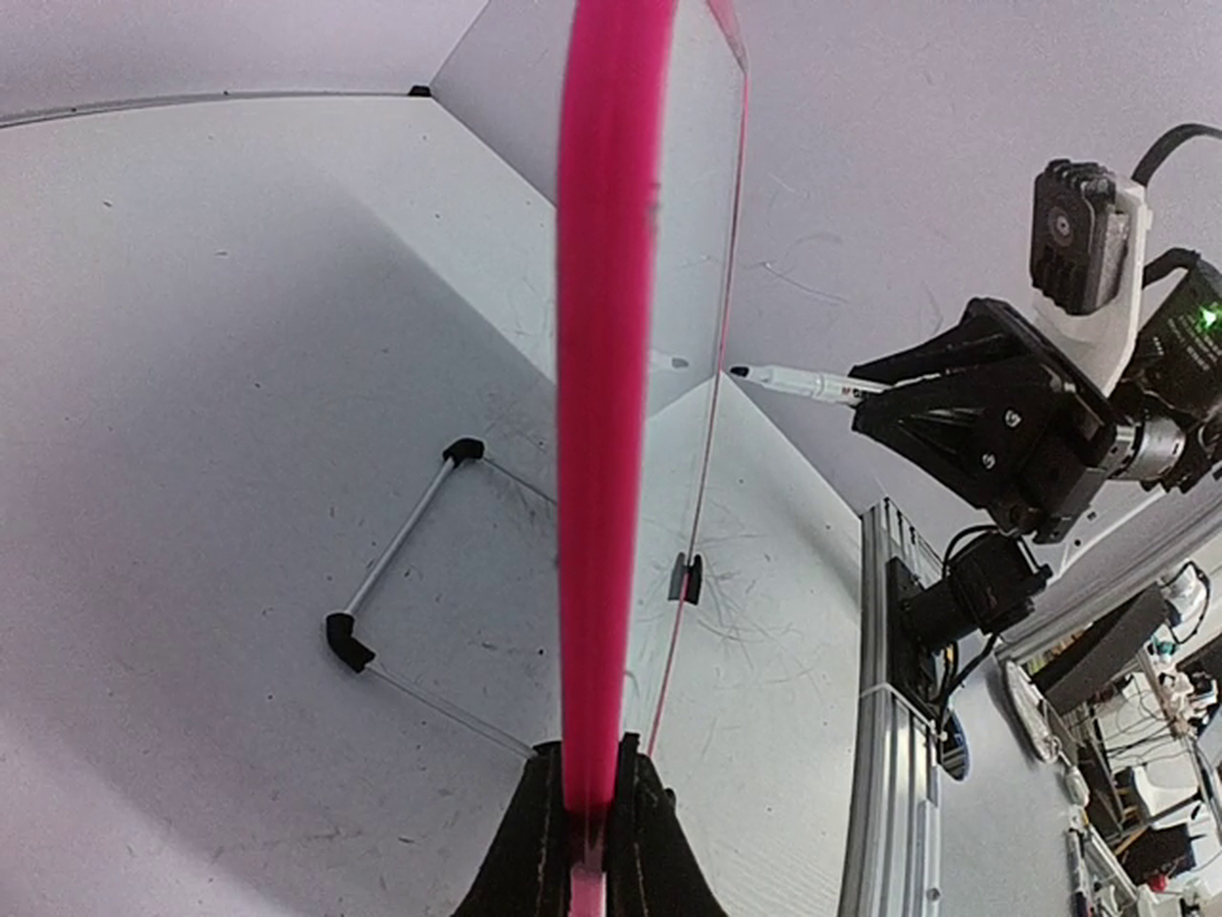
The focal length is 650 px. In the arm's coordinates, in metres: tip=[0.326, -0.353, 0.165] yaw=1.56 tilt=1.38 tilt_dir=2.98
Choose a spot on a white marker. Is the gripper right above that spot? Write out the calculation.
White marker: pixel (821, 386)
Going straight down, the gripper lands at: (315, 882)
Gap right in the image: about 0.079 m
Gap up in the image: about 0.146 m
Image right, in the arm's axes = (cos(yaw), sin(yaw)) = (cos(1.56), sin(1.56)) = (0.011, 1.000)
Image up, in the arm's axes = (-sin(yaw), cos(yaw)) = (-1.000, 0.011)
Move = gap right * image right + gap up * image up = 0.079 * (0.011, 1.000) + 0.146 * (-1.000, 0.011) = (-0.145, 0.081) m
Goal = tip + move = (0.326, -0.353) + (-0.145, 0.081) = (0.181, -0.272) m
Length of the move = sqrt((-0.145)^2 + 0.081^2) = 0.166 m
Lined up (within 0.02 m)? 0.166 >= 0.02, so no
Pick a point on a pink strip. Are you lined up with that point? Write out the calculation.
Pink strip: pixel (621, 37)
Going straight down, the gripper lands at: (315, 882)
Gap right in the image: about -0.058 m (as if seen from straight overhead; perspective puts the point's pixel right of the landing spot)
Gap up in the image: about 0.004 m
Image right, in the arm's axes = (cos(yaw), sin(yaw)) = (cos(1.56), sin(1.56)) = (0.011, 1.000)
Image up, in the arm's axes = (-sin(yaw), cos(yaw)) = (-1.000, 0.011)
Move = gap right * image right + gap up * image up = -0.058 * (0.011, 1.000) + 0.004 * (-1.000, 0.011) = (-0.005, -0.058) m
Goal = tip + move = (0.326, -0.353) + (-0.005, -0.058) = (0.321, -0.411) m
Length of the move = sqrt((-0.005)^2 + (-0.058)^2) = 0.058 m
Lined up (within 0.02 m)? 0.058 >= 0.02, so no
